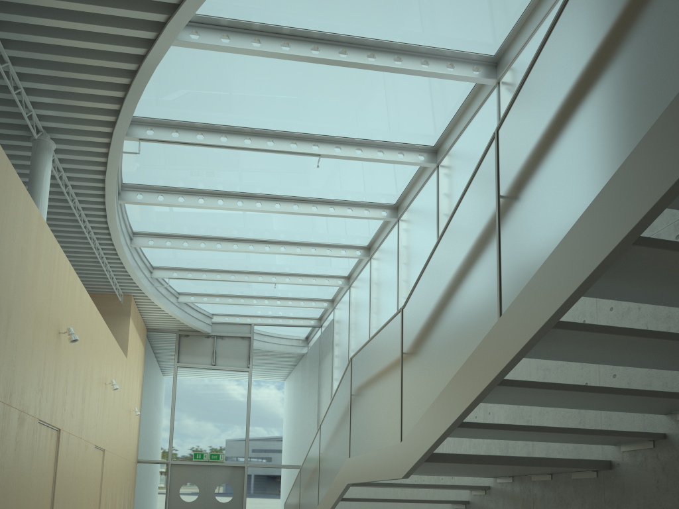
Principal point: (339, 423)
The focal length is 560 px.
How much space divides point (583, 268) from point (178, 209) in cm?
867

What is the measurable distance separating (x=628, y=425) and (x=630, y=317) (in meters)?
0.77

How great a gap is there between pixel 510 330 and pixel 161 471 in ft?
44.0

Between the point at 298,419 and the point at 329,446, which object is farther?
the point at 298,419

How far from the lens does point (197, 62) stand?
6053 mm

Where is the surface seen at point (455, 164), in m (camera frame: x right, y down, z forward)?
(1.50, -3.35, 7.31)

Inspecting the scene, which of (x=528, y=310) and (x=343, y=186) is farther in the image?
(x=343, y=186)

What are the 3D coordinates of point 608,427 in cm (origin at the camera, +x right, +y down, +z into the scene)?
(199, 4, 417)

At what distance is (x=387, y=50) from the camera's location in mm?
5967

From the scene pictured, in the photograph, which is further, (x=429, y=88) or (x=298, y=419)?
(x=298, y=419)

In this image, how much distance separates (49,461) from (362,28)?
587 centimetres

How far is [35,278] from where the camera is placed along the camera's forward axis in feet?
18.9

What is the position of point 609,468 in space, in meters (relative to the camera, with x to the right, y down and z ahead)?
(1.97, 0.33, 4.11)

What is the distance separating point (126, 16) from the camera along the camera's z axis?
4814 mm

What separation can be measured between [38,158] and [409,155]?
466 cm

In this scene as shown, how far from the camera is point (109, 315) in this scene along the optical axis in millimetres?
12021

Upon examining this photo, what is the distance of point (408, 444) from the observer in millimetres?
3783

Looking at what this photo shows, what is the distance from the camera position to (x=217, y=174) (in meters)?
8.32

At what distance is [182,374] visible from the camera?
15.1m

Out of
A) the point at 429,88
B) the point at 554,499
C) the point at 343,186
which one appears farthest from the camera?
the point at 343,186

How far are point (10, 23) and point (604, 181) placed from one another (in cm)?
549

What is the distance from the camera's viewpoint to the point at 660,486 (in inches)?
144

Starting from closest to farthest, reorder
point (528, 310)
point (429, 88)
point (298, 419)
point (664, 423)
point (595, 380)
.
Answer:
point (528, 310)
point (664, 423)
point (595, 380)
point (429, 88)
point (298, 419)
